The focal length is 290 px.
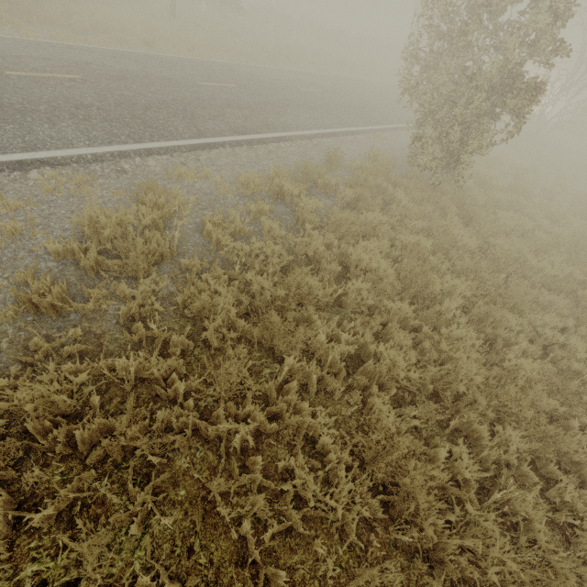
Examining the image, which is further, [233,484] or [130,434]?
[233,484]

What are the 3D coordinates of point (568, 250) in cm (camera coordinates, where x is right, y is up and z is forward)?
(721, 112, 771)

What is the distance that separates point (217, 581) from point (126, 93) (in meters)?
9.93

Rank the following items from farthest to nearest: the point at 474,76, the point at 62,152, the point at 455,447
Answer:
the point at 474,76
the point at 62,152
the point at 455,447

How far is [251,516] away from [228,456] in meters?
0.65

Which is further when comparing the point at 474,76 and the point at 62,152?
the point at 474,76

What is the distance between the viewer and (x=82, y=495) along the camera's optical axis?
247 centimetres

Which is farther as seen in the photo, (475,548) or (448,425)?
(448,425)

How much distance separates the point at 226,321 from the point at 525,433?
402 centimetres

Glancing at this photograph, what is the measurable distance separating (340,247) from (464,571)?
468 centimetres

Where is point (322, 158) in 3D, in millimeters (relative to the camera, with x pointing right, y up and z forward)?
(782, 3662, 7945)

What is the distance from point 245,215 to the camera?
18.7 ft

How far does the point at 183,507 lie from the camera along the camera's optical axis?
2643 millimetres

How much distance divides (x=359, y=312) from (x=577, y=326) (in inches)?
191

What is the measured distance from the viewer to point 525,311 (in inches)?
221

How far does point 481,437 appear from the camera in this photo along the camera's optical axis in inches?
145

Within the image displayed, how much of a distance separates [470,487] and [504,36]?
1015 cm

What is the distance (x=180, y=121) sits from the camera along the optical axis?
7414mm

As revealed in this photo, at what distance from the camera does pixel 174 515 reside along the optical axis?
2.55 metres

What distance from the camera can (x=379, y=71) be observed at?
80.7ft

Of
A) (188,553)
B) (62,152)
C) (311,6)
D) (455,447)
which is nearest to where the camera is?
(188,553)

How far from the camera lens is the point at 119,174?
5.55m

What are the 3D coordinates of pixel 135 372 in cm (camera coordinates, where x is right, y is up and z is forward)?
(-176, -88, 326)
